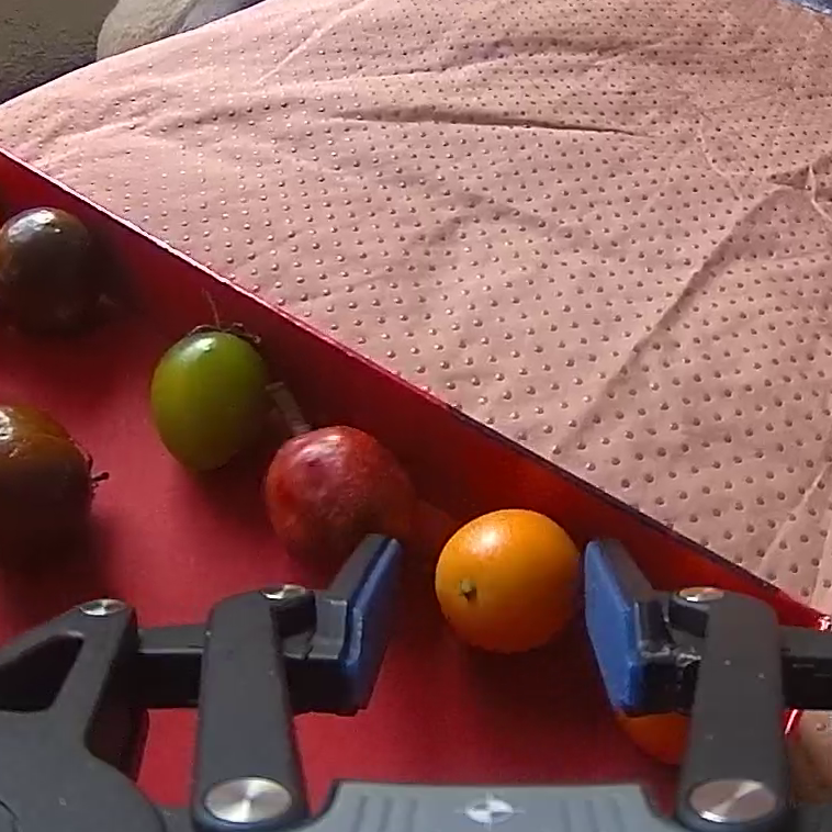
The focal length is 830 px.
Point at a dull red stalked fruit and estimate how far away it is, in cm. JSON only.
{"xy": [332, 486], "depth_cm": 17.0}
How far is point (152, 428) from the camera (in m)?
0.21
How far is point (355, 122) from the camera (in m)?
0.31
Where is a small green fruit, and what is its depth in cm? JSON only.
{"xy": [210, 382], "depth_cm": 18.8}
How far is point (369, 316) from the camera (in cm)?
24.5
